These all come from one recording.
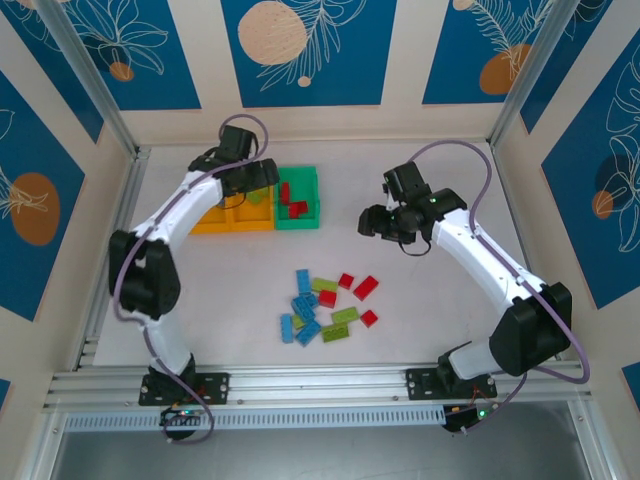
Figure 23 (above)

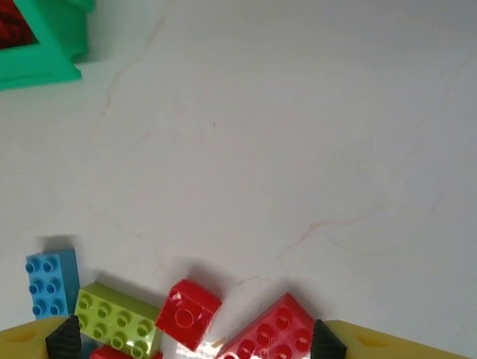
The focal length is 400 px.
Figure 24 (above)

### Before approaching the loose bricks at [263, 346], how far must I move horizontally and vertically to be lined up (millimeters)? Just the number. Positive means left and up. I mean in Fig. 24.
(-41, -117)

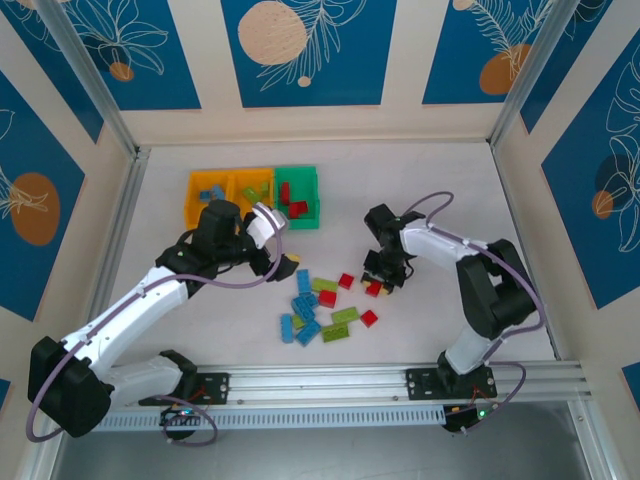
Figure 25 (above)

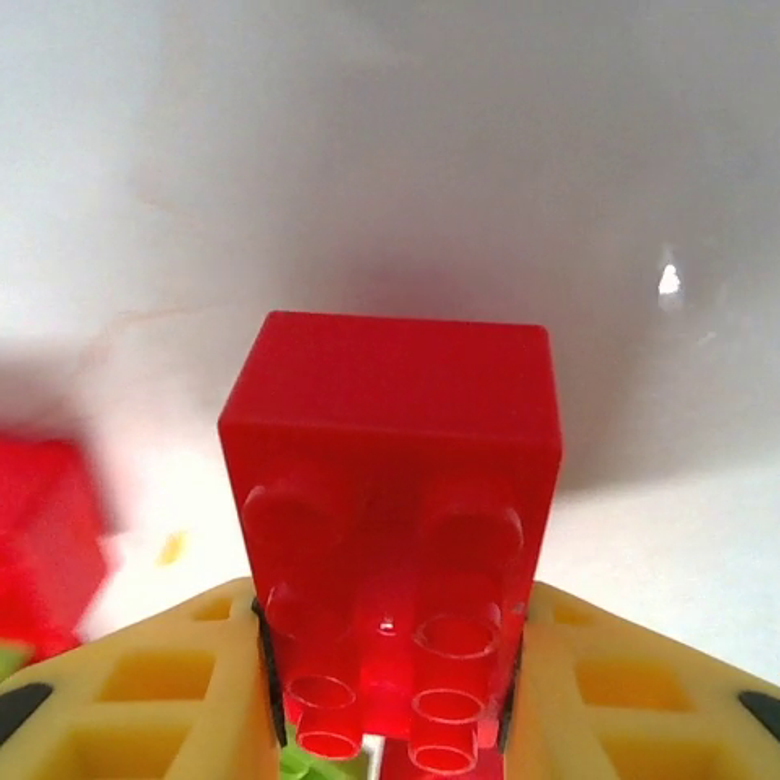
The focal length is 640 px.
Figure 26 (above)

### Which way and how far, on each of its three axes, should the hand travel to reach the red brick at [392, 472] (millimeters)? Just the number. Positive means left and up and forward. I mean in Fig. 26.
(0, 36, -16)

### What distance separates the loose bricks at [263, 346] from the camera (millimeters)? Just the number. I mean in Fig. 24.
240

